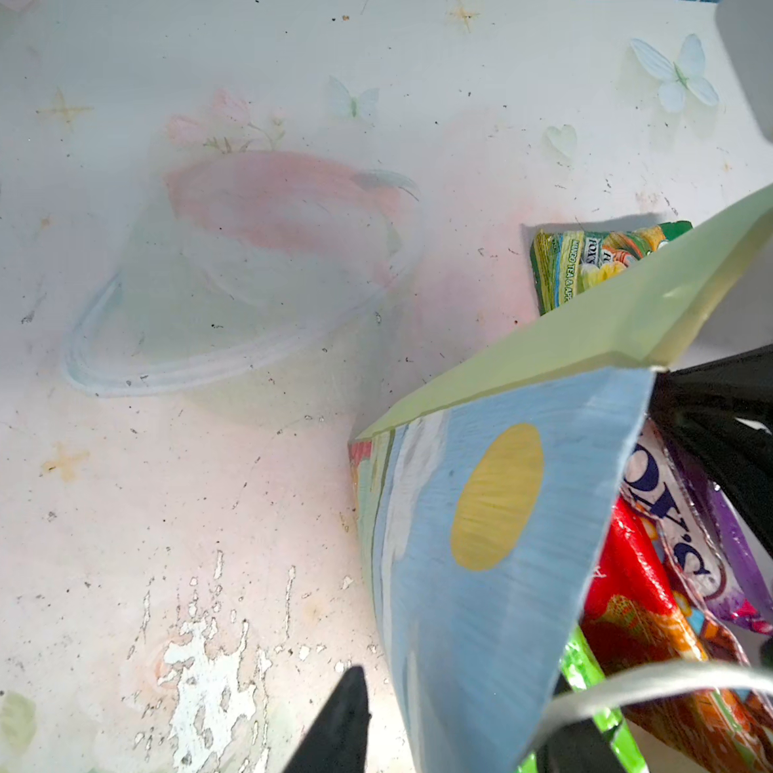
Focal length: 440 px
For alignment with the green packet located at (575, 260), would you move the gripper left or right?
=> Right.
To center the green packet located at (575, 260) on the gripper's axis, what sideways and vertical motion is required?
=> 9.8 centimetres right, then 3.8 centimetres up.
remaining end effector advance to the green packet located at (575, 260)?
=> Approx. 29.2 centimetres.
